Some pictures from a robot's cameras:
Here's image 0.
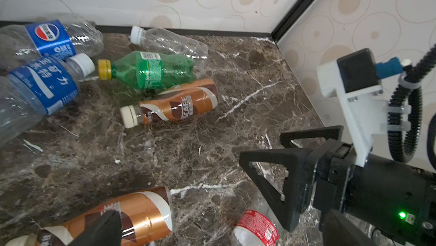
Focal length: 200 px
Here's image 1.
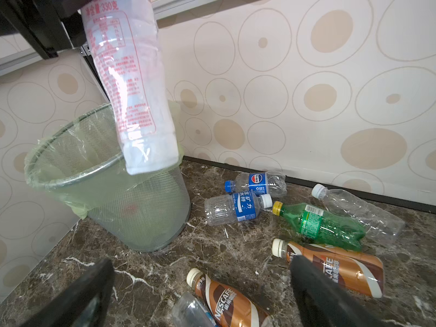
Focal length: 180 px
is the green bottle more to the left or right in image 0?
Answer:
left
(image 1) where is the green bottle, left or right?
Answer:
right
